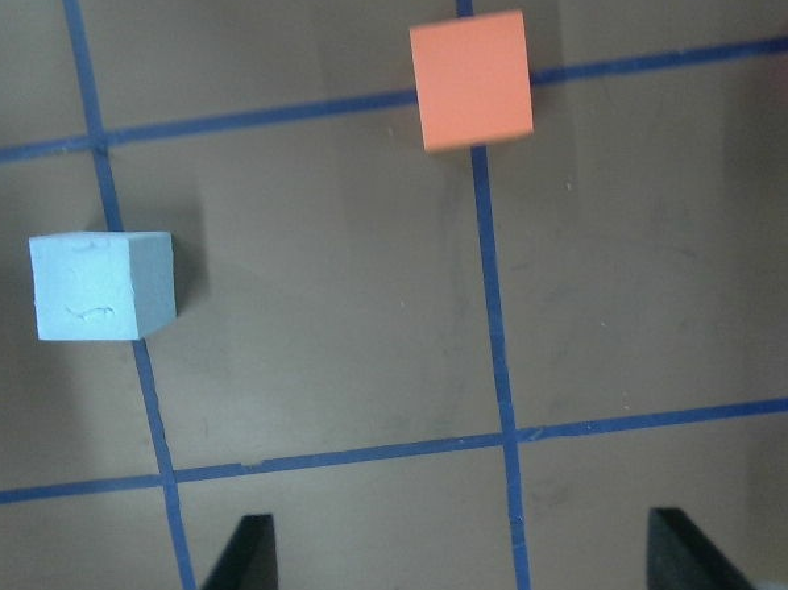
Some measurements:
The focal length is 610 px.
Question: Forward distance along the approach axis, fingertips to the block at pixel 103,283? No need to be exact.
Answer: 8 inches in the pointing direction.

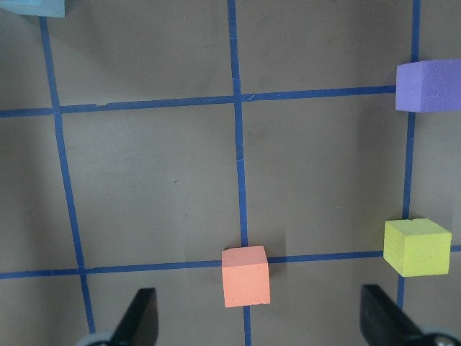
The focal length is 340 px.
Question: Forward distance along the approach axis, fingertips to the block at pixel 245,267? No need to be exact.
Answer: 10 inches in the pointing direction.

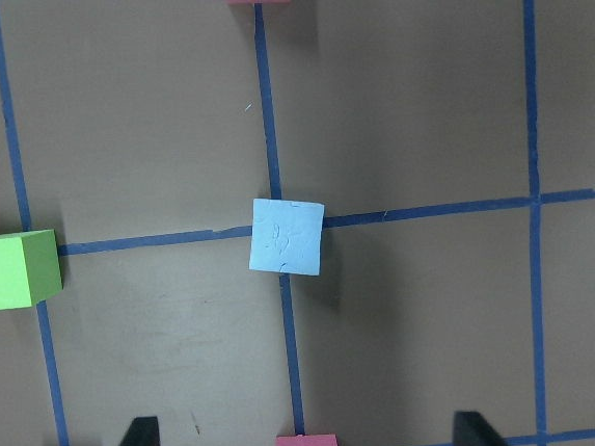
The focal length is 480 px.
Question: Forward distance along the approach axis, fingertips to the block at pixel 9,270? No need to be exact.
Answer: 10 inches in the pointing direction.

